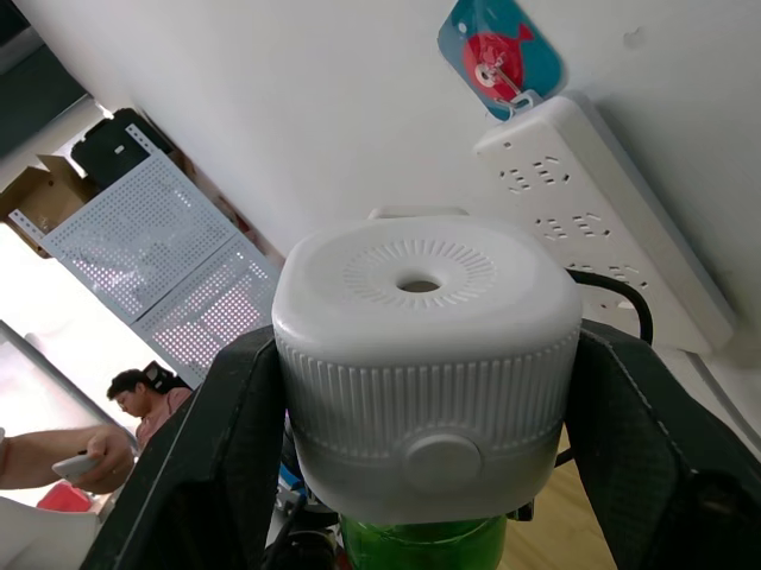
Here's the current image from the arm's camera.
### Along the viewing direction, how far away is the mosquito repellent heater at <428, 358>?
approx. 3 inches

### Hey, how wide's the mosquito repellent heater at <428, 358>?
approx. 2 inches

